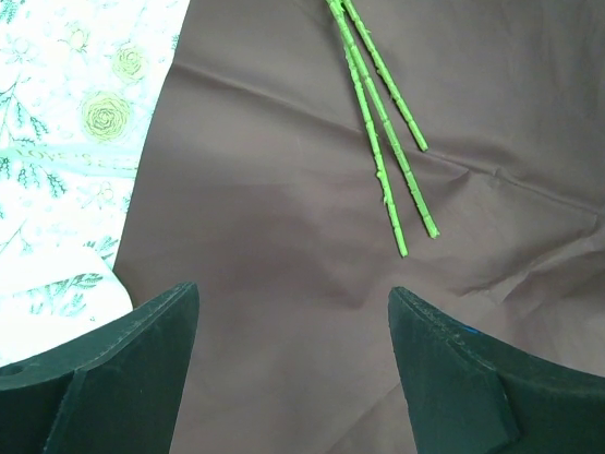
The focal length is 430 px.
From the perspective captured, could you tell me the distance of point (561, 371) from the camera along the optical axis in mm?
78

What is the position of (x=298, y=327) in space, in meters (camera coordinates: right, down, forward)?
(-0.003, 0.074, 0.311)

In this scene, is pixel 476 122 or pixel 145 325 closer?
pixel 145 325

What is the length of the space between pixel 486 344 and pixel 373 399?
251mm

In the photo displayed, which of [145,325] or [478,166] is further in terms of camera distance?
[478,166]

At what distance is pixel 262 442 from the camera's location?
0.318m

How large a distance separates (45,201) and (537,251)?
14.06 inches

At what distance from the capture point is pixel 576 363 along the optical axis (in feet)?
1.055

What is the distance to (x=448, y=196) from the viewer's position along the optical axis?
30.8cm

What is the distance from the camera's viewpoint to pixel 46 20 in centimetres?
28.7

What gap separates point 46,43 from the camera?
0.947ft

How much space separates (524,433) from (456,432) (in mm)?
28

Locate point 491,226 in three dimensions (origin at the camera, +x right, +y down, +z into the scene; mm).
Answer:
(137, 0, 311)

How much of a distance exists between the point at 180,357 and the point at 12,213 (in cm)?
24.6

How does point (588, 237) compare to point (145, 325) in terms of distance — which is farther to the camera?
point (588, 237)

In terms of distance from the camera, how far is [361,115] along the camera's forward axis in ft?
0.982

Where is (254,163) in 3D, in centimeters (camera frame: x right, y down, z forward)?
(-3.3, -4.4, 30.0)

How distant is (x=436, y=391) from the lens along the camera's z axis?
9.8 centimetres

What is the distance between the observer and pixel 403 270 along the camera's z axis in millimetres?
311

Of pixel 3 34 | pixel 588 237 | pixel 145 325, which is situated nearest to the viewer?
pixel 145 325

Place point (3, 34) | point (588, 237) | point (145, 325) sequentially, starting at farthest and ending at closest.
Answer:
point (588, 237), point (3, 34), point (145, 325)

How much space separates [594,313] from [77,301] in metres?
0.382

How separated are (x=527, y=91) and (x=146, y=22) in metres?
0.266
